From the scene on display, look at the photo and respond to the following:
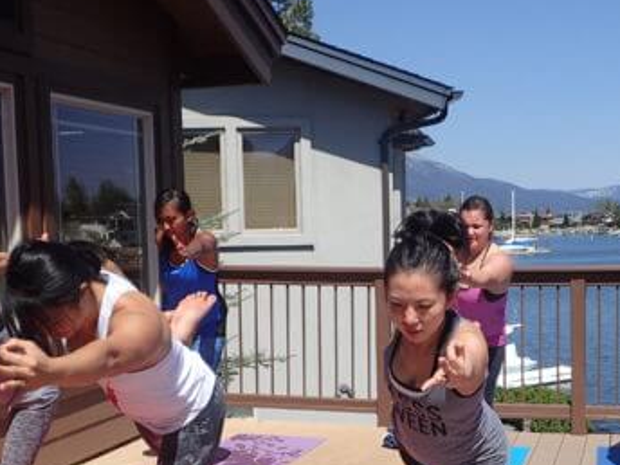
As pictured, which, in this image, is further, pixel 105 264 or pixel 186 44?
pixel 186 44

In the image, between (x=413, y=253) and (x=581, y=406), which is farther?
(x=581, y=406)

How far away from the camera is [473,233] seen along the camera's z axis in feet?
14.1

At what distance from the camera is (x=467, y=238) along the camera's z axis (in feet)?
13.9

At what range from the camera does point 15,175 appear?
4.94m

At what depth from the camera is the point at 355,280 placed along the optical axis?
6.32 meters

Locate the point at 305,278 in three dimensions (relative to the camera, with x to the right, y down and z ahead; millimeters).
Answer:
(-25, 330, 6406)

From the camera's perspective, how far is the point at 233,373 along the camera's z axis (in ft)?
32.1

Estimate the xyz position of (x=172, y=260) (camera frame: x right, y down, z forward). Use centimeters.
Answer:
(-77, 17, 518)

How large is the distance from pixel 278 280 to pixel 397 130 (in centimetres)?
536

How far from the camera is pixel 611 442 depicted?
5.51m

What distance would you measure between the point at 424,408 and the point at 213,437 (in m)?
0.73

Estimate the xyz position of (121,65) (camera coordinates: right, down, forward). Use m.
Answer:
(-1.17, -1.03, 5.93)

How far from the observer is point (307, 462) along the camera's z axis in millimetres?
5310

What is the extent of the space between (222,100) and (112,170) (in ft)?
16.4

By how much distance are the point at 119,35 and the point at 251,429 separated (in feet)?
8.94

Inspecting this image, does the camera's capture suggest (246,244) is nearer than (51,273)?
No

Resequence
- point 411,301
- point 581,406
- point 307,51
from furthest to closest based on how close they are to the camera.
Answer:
point 307,51 → point 581,406 → point 411,301

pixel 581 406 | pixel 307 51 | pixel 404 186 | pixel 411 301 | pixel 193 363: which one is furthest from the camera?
pixel 404 186

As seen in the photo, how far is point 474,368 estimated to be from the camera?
6.94 feet

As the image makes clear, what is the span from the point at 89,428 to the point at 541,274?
3001 mm

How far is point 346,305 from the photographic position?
11.5 m

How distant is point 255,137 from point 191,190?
98 centimetres
